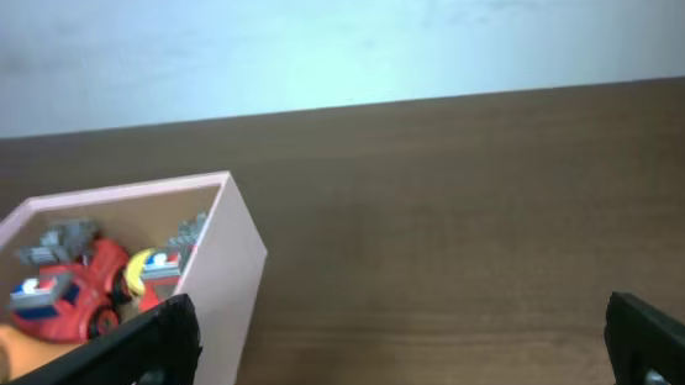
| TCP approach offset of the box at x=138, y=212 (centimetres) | 23 |
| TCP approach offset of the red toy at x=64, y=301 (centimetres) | 16 |
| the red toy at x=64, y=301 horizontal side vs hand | left |
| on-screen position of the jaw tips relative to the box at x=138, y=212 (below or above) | below |
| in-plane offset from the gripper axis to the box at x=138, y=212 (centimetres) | 23 left, 11 down |
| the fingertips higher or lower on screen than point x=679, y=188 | lower |
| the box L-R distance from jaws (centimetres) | 23 left |
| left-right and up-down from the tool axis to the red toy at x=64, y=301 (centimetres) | 25 left, 14 down |
